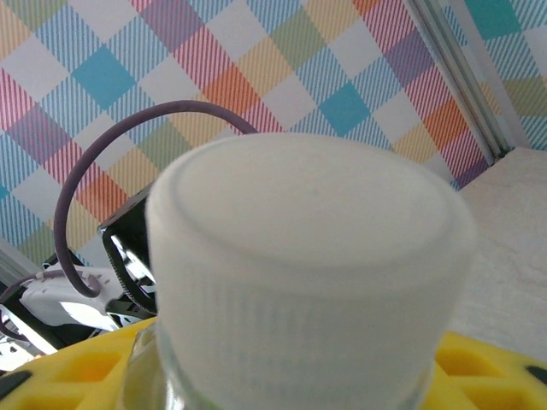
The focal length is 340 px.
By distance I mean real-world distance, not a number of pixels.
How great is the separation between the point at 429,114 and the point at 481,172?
0.692 ft

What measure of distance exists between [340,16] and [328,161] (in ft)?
2.367

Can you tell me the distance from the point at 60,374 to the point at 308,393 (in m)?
0.047

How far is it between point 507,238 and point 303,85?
0.472 m

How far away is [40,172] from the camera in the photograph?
26.34 inches

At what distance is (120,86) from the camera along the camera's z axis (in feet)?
2.127

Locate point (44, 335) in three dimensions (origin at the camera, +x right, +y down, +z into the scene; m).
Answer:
(-0.264, 0.152, 0.390)

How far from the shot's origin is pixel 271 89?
690 millimetres

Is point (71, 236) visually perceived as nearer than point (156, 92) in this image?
No

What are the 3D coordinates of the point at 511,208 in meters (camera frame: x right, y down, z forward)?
(0.446, 0.005, 0.613)

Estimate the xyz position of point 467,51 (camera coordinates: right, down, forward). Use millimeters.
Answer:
(406, -316, 680)

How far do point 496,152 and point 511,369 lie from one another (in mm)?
896

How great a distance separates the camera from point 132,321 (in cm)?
26.0

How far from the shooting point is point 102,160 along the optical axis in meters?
0.683

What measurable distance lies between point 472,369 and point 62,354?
8.1 cm

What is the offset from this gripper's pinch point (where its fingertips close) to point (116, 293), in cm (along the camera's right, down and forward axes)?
(-13.6, 4.2, 20.0)

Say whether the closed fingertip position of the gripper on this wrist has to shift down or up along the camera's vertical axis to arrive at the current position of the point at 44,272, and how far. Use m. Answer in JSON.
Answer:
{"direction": "down", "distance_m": 0.042}

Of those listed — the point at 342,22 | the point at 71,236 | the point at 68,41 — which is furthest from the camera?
the point at 71,236

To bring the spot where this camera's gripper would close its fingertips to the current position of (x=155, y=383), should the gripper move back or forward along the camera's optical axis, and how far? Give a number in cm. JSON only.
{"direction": "back", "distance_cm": 3.0}

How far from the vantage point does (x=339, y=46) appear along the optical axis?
68.6cm

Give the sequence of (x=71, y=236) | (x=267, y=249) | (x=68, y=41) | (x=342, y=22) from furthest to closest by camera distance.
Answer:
(x=71, y=236)
(x=342, y=22)
(x=68, y=41)
(x=267, y=249)

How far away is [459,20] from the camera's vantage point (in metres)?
0.645

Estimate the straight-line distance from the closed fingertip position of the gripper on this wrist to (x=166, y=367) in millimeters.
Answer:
36

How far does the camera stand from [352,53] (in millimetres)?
694

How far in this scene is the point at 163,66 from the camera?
2.131 ft

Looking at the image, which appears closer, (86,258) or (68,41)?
(68,41)

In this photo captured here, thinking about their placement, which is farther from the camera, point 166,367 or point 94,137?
point 94,137
